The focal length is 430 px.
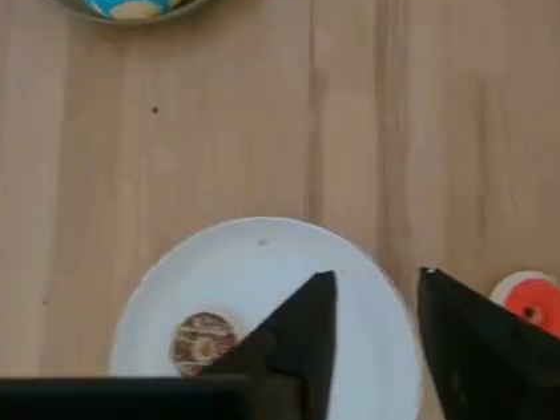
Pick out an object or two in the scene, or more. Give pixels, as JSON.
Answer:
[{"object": "white plate", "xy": [343, 274]}]

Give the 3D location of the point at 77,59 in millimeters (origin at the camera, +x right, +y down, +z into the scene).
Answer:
(-165, -125, 374)

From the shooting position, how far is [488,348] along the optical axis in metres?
0.062

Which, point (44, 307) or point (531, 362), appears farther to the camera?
point (44, 307)

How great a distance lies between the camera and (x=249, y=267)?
0.308 meters

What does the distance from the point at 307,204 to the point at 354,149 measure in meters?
0.054

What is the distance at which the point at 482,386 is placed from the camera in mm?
65

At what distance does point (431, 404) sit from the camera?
0.282 m

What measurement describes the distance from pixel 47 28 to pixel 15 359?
0.267m

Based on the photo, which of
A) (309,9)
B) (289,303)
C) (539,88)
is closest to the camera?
(289,303)

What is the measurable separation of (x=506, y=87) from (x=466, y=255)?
0.432ft

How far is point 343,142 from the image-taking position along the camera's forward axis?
321 mm

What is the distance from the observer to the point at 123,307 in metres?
0.334

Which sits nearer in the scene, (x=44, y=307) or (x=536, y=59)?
(x=536, y=59)

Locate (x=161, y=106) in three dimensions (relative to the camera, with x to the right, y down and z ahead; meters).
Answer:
(-0.092, -0.082, 0.353)

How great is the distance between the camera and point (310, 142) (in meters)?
0.326

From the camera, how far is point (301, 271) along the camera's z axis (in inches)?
11.86

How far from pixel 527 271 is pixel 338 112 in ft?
0.584
